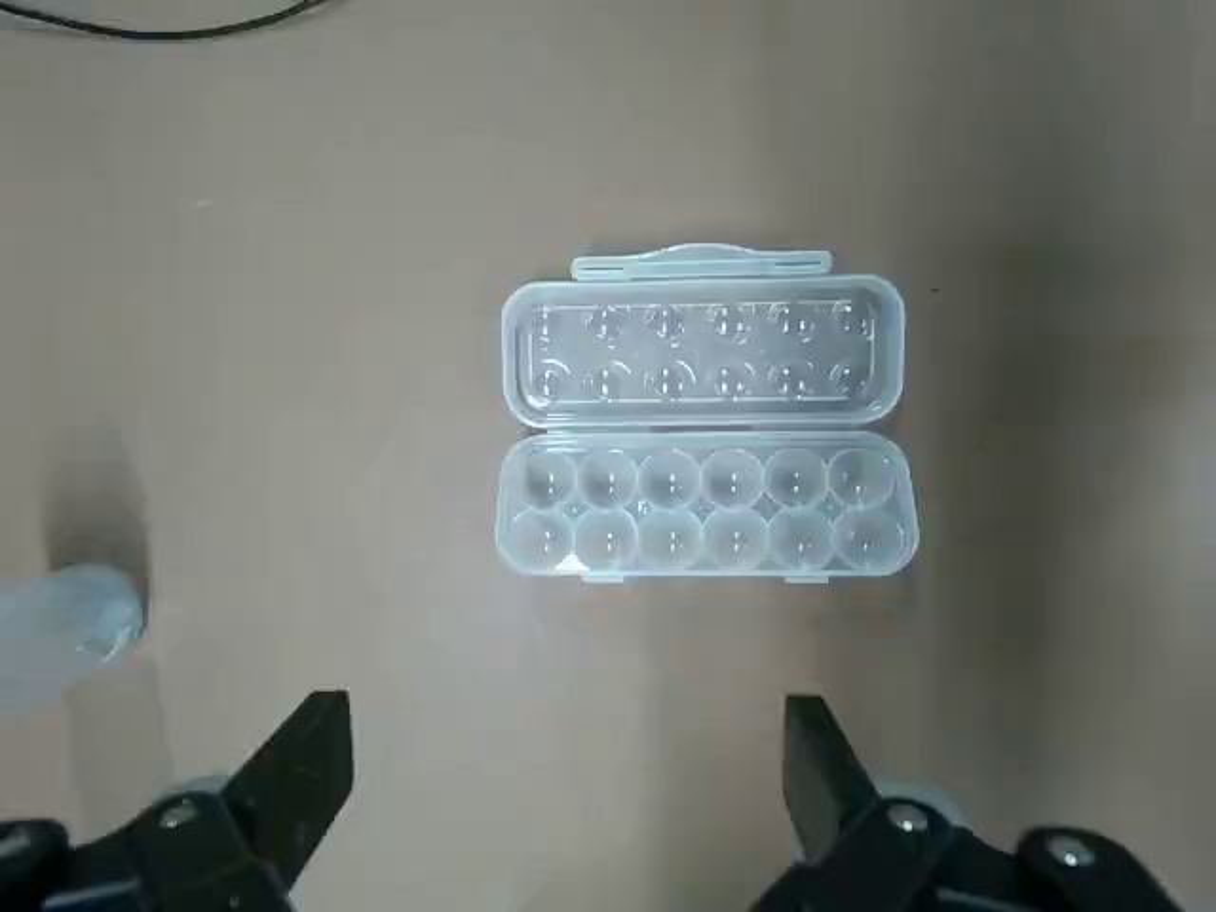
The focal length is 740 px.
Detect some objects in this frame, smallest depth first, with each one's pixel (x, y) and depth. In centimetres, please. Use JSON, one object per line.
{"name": "clear plastic bottle", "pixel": [59, 627], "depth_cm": 55.2}
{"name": "clear plastic egg carton", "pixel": [795, 506], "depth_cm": 56.5}
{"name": "clear plastic egg carton", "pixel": [686, 335], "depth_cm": 57.5}

